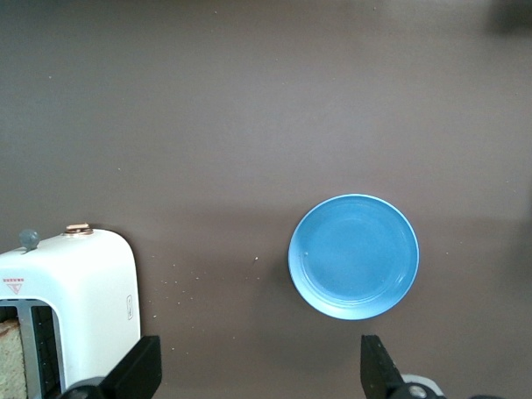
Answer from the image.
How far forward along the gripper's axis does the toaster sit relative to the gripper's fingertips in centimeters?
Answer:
22.5 cm forward.
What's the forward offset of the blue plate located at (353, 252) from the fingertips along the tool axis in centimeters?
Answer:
36.8 cm or so.
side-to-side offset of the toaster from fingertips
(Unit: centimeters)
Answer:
Probably 24.1 cm left.
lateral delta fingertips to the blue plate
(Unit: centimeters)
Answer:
Around 12.0 cm right.
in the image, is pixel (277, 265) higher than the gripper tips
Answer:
Yes.
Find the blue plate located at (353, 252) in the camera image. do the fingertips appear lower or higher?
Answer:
In the camera image, the fingertips appear lower than the blue plate located at (353, 252).
